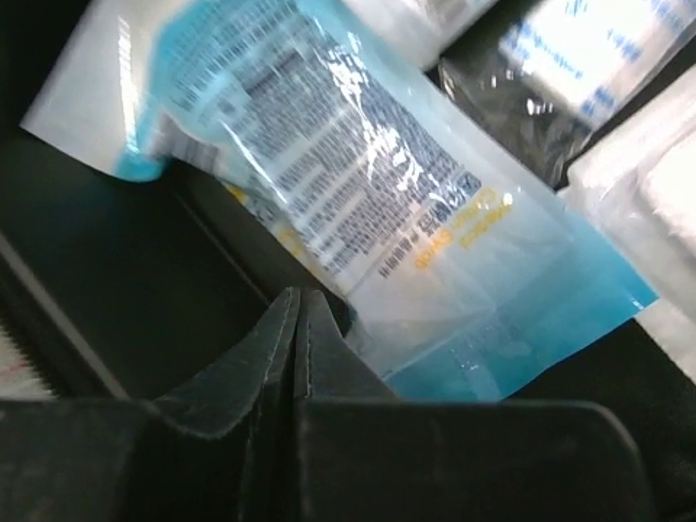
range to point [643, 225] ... 146 millimeters.
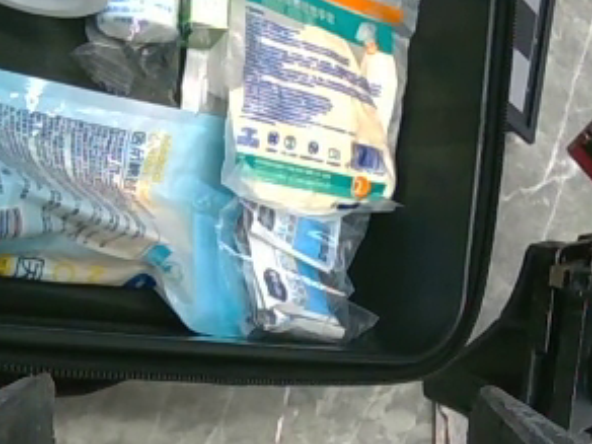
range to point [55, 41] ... 293 millimeters.
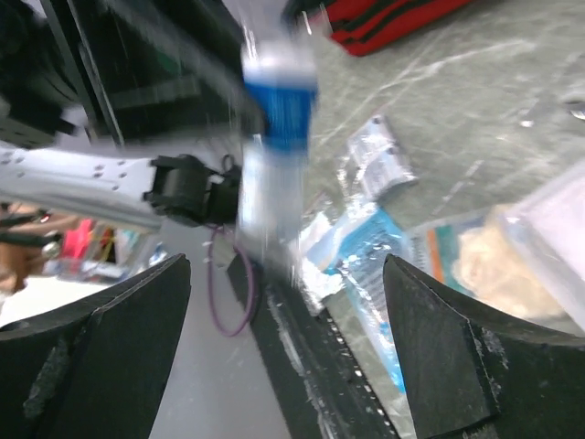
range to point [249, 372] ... 462 millimeters.
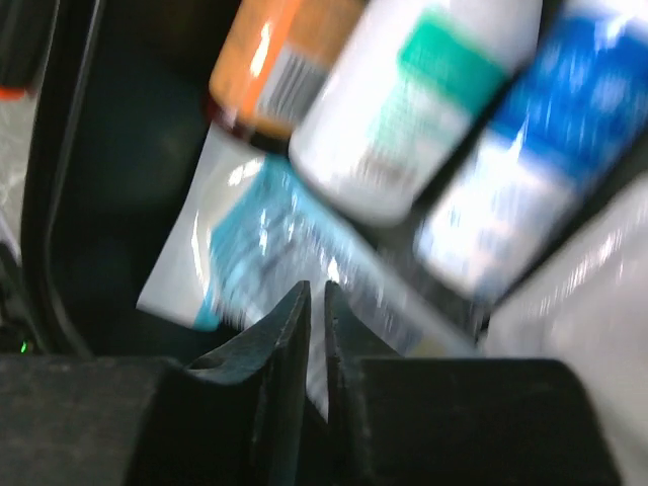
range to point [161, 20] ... 125 millimeters.
